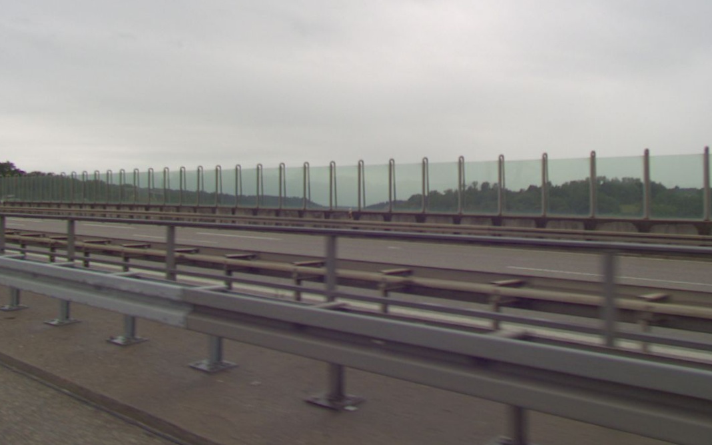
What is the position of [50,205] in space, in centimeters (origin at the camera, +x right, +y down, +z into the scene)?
(-2599, -147, 5701)

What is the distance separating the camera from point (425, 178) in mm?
30653

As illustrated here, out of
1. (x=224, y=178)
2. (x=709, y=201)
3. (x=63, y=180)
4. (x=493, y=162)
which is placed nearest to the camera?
(x=709, y=201)

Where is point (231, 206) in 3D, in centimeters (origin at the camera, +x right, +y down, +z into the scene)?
(-746, -99, 4002)

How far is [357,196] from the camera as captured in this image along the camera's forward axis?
3316 centimetres

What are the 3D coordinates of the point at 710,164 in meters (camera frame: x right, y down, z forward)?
(12.04, -1.94, 22.37)

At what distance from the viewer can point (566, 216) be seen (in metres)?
25.8

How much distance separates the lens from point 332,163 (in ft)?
114

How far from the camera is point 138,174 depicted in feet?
157

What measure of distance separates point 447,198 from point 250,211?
13742mm

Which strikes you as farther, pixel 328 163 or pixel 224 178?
pixel 224 178

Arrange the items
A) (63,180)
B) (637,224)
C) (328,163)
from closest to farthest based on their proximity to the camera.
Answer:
(637,224)
(328,163)
(63,180)

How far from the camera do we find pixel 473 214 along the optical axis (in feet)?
93.8

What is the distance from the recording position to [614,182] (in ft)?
80.6

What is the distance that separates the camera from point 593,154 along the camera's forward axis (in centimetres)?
2516

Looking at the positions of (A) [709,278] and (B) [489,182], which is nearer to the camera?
(A) [709,278]

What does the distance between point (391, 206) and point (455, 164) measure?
13.6ft

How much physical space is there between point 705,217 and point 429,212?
11.6m

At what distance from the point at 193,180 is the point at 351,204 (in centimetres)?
1403

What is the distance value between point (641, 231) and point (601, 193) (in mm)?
2013

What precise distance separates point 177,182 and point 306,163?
39.8ft

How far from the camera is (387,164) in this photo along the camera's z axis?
31.7 metres

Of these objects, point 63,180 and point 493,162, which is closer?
point 493,162
